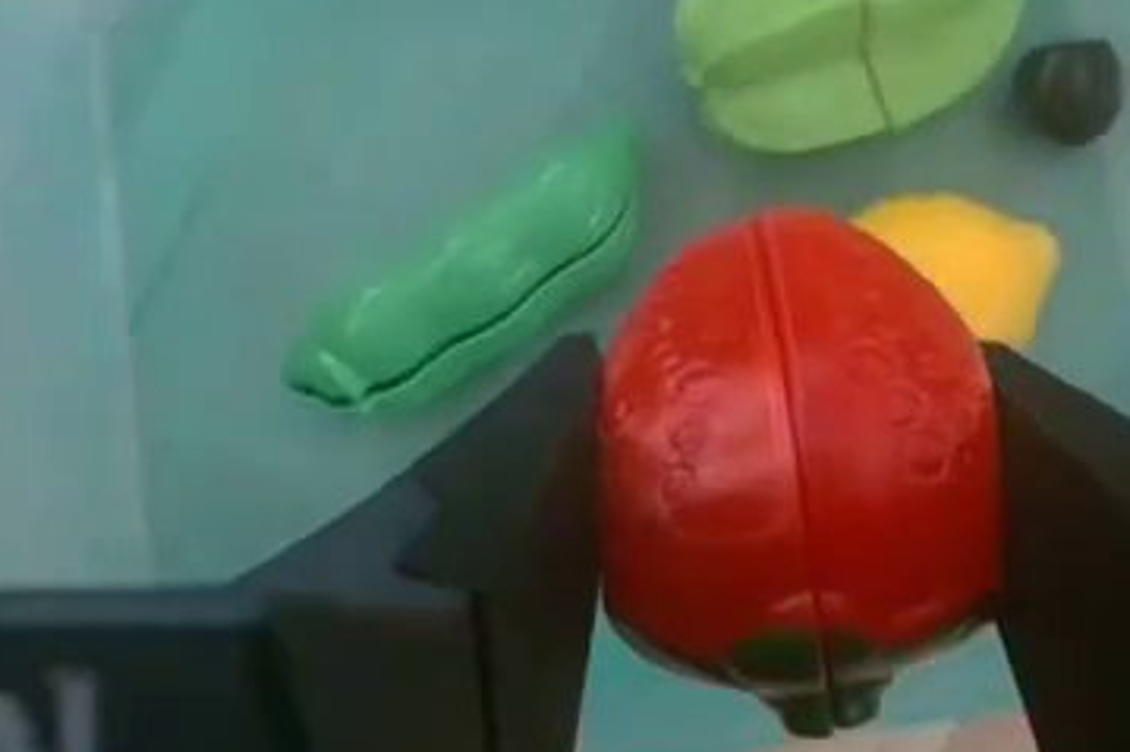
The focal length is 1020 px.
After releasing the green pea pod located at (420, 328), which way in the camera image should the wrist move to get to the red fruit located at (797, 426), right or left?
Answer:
right
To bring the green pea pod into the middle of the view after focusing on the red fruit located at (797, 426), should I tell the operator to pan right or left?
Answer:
left
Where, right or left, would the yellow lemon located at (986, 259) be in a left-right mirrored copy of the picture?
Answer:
left
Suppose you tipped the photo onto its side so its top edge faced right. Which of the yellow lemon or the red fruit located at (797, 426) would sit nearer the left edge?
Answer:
the red fruit
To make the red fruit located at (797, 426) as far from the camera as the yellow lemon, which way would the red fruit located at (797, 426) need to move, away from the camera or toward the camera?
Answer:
away from the camera
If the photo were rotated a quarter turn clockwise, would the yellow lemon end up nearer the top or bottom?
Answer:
bottom
